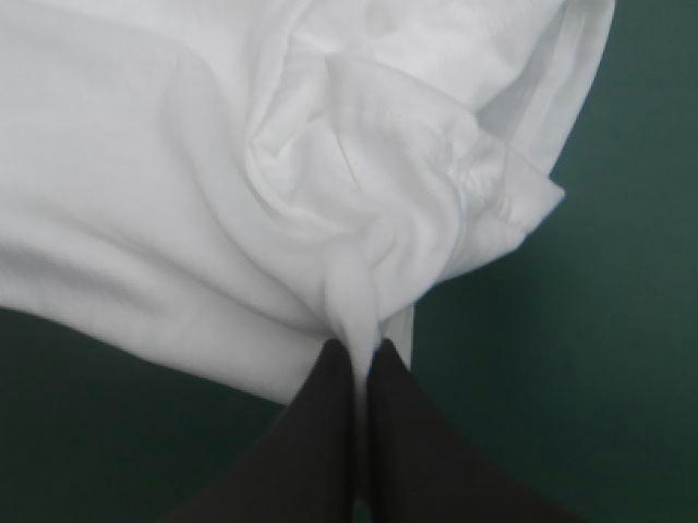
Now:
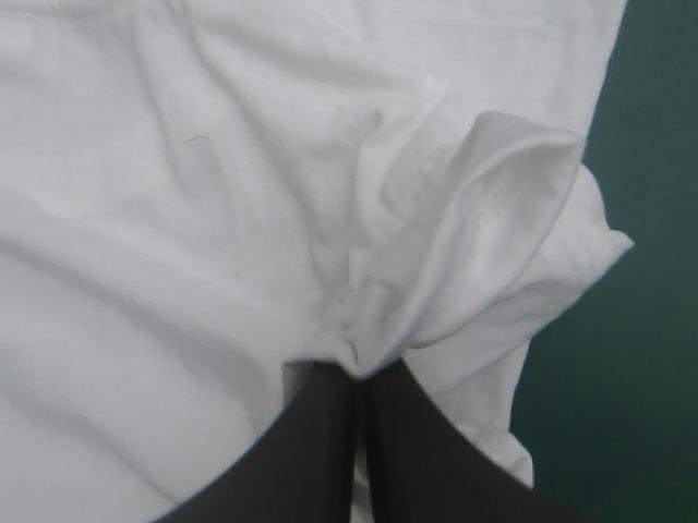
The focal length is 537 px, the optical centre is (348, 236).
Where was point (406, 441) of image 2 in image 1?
on the gripper
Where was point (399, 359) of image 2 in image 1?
on the gripper
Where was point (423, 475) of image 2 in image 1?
on the gripper
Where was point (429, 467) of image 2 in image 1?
on the gripper
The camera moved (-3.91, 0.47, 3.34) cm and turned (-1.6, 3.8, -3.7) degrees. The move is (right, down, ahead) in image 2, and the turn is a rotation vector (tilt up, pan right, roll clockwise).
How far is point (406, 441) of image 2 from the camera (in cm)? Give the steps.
In image 1: it moves with the camera, so can't triangulate
Depth by eye ~ 7.8 cm
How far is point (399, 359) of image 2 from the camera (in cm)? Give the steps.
In image 1: it moves with the camera, so can't triangulate
Depth by eye ~ 10.7 cm
